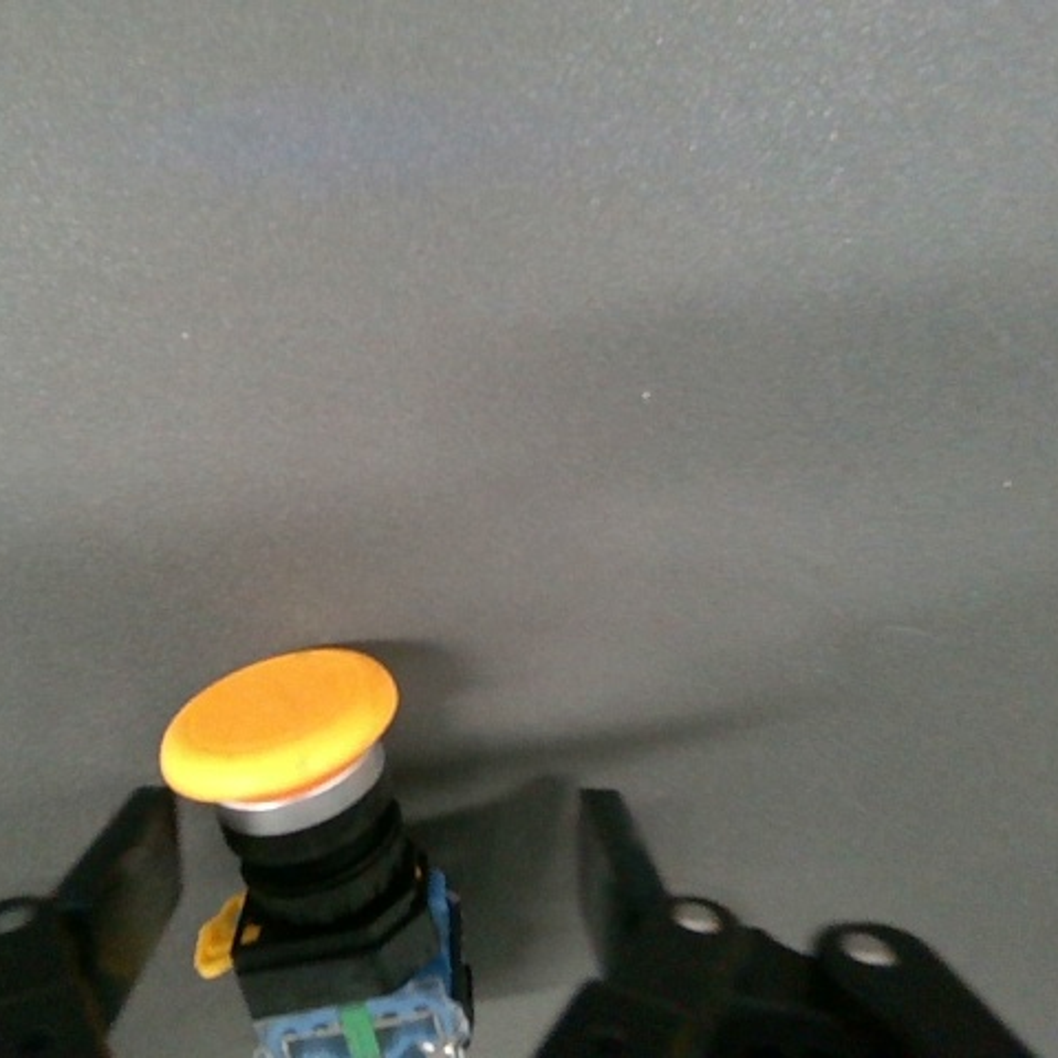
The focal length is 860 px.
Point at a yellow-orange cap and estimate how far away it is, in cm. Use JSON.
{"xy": [285, 721], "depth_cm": 13.9}
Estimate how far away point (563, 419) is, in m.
0.145
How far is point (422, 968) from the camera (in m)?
0.147
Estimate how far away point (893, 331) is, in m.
0.140
